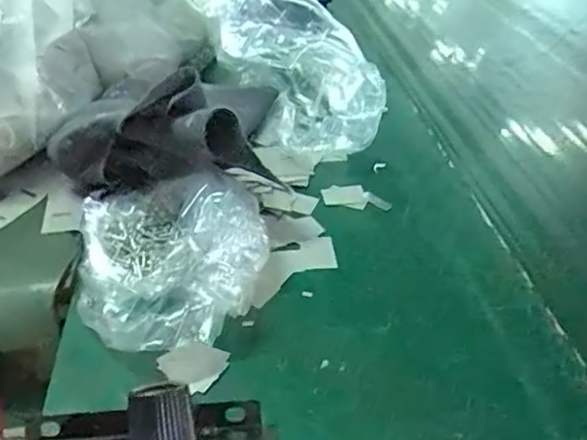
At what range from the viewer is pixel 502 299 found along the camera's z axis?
0.361 meters

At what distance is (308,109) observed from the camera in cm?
57.9

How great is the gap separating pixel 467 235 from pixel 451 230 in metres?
0.011

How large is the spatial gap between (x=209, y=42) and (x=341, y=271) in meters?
0.282

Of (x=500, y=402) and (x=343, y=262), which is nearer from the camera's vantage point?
(x=500, y=402)

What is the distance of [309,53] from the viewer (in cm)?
54.5

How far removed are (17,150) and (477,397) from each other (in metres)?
0.353

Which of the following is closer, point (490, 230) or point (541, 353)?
point (541, 353)

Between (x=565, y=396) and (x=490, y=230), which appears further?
(x=490, y=230)

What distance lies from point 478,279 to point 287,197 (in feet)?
0.504

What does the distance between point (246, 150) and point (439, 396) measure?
191 mm

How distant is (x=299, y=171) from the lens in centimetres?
46.3

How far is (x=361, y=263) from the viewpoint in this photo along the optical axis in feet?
1.272

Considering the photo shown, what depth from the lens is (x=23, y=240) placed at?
39.7 cm

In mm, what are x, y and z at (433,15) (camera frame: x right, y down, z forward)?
(315, -461, 1302)

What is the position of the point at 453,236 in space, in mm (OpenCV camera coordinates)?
(110, 11, 395)

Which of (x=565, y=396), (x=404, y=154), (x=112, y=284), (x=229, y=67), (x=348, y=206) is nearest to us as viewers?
(x=565, y=396)

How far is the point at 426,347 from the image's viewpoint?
1.081 ft

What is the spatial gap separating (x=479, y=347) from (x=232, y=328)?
0.141 meters

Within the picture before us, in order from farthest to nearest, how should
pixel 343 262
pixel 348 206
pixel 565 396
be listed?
pixel 348 206, pixel 343 262, pixel 565 396

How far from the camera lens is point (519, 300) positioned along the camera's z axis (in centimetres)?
35.9

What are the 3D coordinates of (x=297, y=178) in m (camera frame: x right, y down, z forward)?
(0.003, -0.034, 0.469)

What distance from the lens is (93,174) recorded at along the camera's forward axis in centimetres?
40.5
